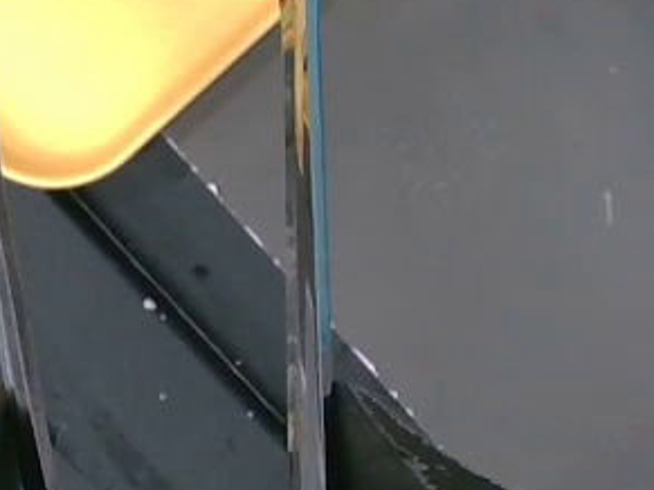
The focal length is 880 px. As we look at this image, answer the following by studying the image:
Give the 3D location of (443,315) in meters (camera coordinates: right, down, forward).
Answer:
(0.038, 0.024, 0.301)

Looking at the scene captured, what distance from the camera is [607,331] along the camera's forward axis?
0.307 m

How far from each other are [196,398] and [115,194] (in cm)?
7.6

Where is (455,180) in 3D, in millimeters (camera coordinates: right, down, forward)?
(40, -20, 290)

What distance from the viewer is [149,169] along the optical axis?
0.933ft

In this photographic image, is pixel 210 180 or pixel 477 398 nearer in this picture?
pixel 210 180

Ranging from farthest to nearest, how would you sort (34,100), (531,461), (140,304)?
(531,461), (140,304), (34,100)

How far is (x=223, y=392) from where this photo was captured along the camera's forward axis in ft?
0.988

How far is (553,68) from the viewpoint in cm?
28.4

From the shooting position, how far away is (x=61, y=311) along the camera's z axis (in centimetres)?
28.7

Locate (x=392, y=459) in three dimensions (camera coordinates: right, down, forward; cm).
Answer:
(0.8, 2.6, 10.8)

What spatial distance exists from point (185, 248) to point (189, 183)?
0.075 ft

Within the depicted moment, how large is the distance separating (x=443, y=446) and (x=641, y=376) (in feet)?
0.228

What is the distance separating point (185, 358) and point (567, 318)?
12.8 centimetres

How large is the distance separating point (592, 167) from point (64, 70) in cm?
16.9

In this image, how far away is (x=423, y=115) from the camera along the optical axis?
0.932 feet

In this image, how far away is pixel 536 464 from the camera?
0.318m

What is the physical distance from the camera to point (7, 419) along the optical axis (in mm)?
124

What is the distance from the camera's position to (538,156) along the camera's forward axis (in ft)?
0.953

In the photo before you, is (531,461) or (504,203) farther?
(531,461)

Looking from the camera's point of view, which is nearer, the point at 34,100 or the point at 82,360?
the point at 34,100

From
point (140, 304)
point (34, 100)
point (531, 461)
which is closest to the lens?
point (34, 100)

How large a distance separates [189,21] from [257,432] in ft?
0.459
